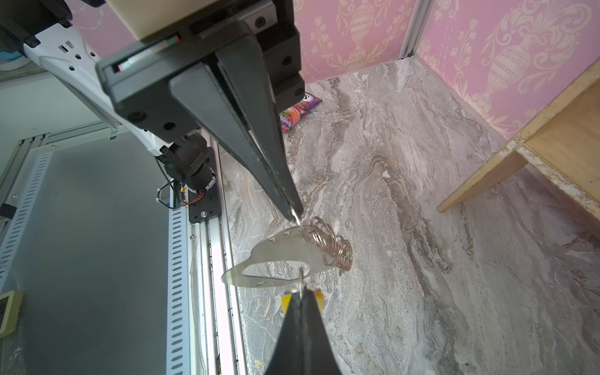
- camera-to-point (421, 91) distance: 0.649 m.
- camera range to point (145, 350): 0.367 m.
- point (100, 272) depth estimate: 0.436 m.
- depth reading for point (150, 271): 0.432 m.
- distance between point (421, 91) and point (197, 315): 0.791 m.
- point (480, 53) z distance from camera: 0.562 m.
